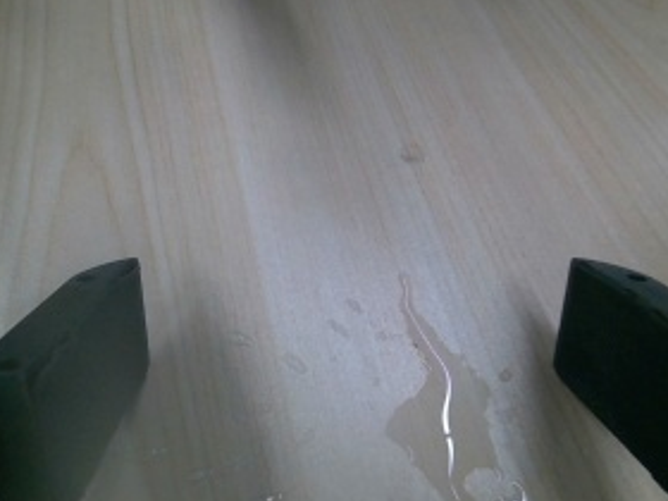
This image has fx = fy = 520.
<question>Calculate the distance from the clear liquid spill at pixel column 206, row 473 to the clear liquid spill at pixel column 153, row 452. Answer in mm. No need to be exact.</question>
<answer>Looks like 10 mm.</answer>
